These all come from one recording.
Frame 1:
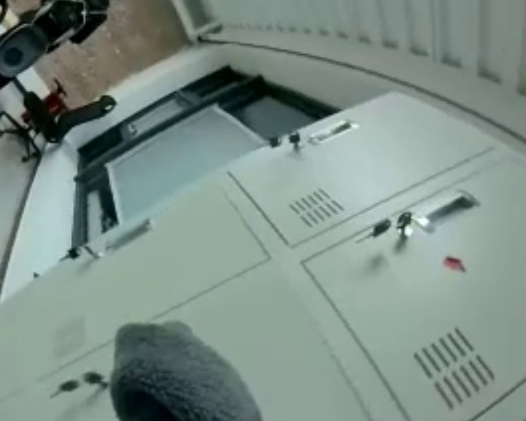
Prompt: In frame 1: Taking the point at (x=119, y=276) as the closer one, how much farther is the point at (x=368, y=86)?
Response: ~65.8 inches.

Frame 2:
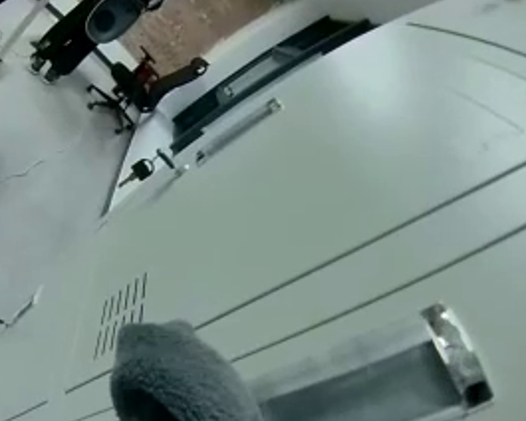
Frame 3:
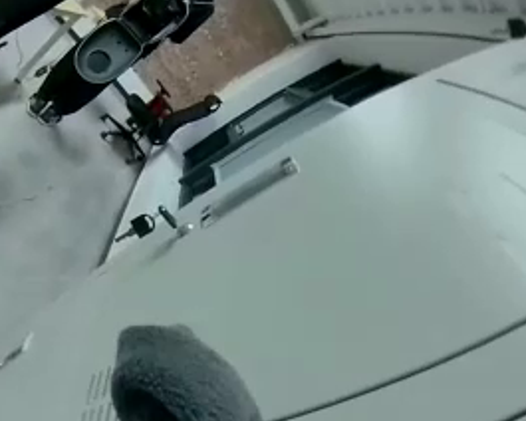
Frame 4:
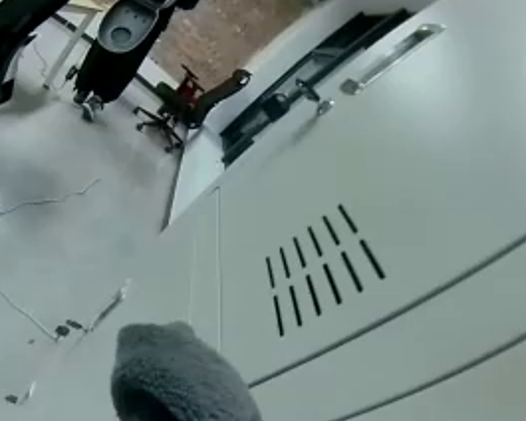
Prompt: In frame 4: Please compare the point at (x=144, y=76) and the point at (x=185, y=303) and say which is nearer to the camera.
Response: The point at (x=185, y=303).

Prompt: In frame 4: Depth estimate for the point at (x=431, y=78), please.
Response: ~8.5 inches.

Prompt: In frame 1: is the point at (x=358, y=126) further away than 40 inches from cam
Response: No.

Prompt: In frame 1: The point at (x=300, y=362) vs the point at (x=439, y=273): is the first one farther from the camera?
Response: No.

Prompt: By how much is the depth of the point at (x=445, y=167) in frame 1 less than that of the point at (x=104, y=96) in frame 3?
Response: 120.7 inches.

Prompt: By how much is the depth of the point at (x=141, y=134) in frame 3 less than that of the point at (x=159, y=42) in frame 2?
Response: 26.1 inches.

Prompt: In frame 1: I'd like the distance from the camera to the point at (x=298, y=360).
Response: ~11.9 inches.

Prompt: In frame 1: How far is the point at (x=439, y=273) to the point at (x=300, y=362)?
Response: ~8.1 inches.

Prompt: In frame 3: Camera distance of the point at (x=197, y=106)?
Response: ~133.7 inches.

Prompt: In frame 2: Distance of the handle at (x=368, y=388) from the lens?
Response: ~3.9 inches.

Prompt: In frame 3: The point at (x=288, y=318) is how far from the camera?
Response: ~6.3 inches.

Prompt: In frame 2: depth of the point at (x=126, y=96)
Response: ~129.0 inches.

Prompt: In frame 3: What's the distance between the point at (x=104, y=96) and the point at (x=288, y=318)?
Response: ~166.7 inches.

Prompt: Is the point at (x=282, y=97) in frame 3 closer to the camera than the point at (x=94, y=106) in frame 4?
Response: No.

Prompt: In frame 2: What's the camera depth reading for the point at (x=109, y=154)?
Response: ~105.1 inches.

